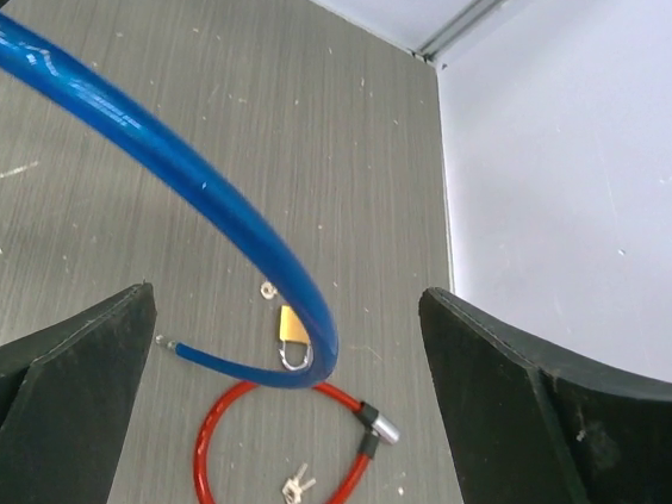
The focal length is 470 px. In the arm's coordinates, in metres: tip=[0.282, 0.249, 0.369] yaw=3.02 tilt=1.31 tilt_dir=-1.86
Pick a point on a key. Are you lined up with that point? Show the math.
Key: pixel (292, 491)
Spot straight below the gripper: (87, 384)
Offset right in the image ≈ 0.219 m
Offset up in the image ≈ -0.098 m
Image right, in the arm's axes = (cos(yaw), sin(yaw)) = (cos(3.02), sin(3.02)) = (-0.993, 0.121)
Image up, in the arm's axes = (-sin(yaw), cos(yaw)) = (-0.121, -0.993)
Move = offset right × image right + offset up × image up = 0.219 × (-0.993, 0.121) + (-0.098) × (-0.121, -0.993) = (-0.206, 0.124) m
Target = tip + move = (0.282, 0.249) + (-0.206, 0.124) = (0.076, 0.373) m
Length of the move = √((-0.206)² + 0.124²) = 0.240 m
Lined up (within 0.02 m)? 0.240 ≥ 0.02, so no
